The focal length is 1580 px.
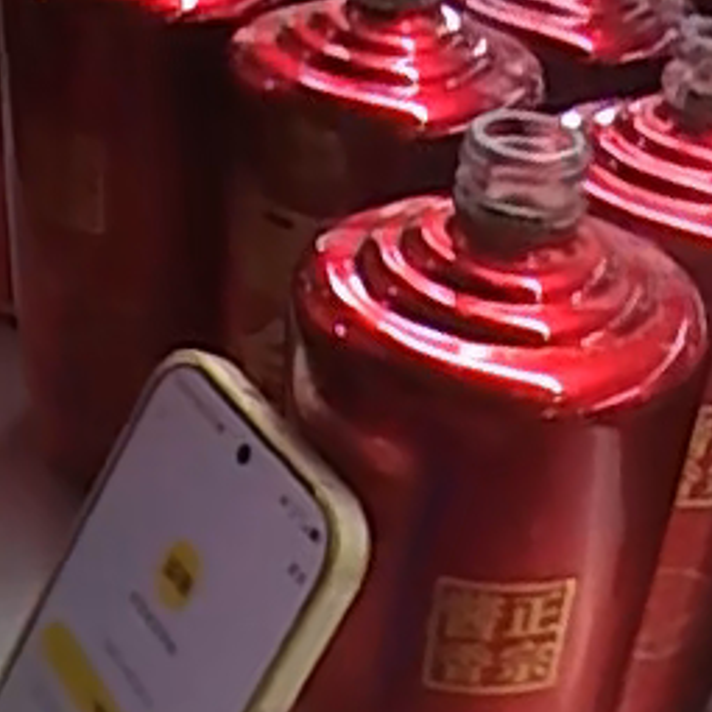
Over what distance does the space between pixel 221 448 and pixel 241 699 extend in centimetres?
5.2

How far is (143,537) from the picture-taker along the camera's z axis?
33.1 centimetres

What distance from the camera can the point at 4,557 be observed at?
0.480 meters

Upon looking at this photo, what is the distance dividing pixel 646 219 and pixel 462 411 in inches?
2.98

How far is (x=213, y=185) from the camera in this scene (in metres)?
0.440

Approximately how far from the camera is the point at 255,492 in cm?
30.6

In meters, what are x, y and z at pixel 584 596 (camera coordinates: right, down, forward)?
(0.046, 0.048, 0.310)

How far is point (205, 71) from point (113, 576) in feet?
0.477

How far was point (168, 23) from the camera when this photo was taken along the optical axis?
0.429 m

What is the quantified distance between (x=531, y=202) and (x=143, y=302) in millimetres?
207

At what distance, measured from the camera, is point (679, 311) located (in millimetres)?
314

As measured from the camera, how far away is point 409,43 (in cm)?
39.5

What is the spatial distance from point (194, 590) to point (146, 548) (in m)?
0.019

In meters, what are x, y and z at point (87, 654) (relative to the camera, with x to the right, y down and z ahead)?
(-0.056, 0.062, 0.329)

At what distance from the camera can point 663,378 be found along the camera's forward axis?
0.298m

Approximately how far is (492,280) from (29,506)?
24.5 cm

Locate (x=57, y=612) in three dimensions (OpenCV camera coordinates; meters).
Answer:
(-0.065, 0.056, 0.344)

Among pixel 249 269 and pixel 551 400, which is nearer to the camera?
pixel 551 400

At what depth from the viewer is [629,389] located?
0.957 ft
